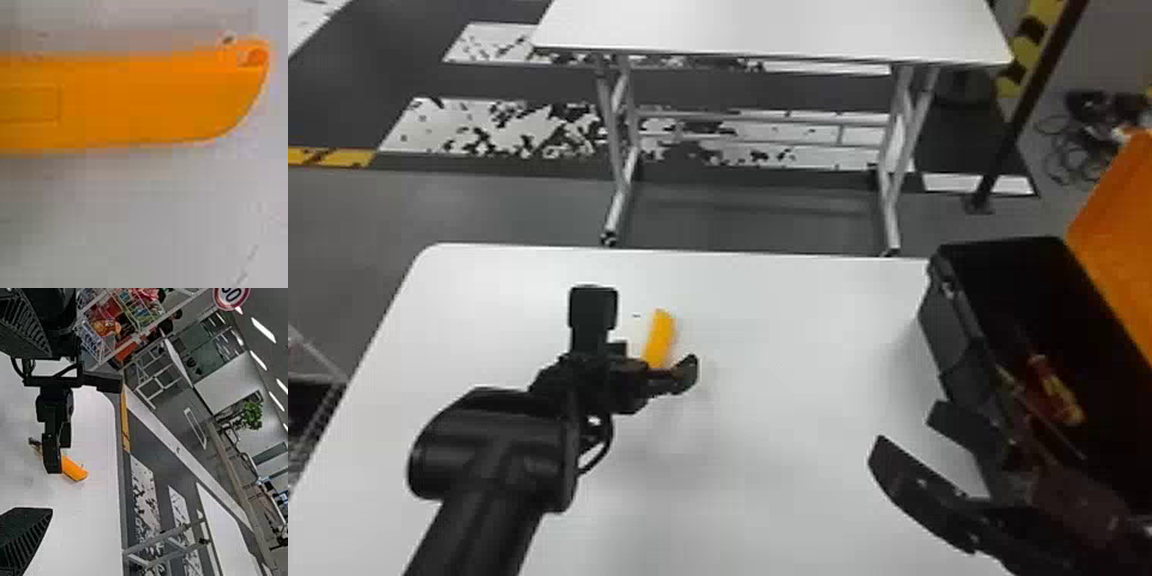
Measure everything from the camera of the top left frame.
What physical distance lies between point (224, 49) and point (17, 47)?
0.066 meters

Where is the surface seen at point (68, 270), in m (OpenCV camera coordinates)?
(-0.024, 0.044, 0.217)

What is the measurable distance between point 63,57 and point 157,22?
4.2cm

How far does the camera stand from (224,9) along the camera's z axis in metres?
0.224

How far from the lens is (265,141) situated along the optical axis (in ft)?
0.806

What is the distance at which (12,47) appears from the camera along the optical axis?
0.634 ft

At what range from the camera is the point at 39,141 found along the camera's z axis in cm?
18.4

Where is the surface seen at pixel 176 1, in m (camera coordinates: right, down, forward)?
(0.012, -0.051, 0.214)

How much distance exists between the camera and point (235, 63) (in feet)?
0.673

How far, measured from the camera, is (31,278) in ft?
0.693

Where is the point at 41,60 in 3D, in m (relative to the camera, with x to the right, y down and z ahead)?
(-0.028, -0.024, 0.183)

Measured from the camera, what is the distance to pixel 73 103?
184 mm

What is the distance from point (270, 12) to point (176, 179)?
0.254 ft

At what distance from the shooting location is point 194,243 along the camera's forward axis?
240 mm

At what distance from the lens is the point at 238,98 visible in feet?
0.676
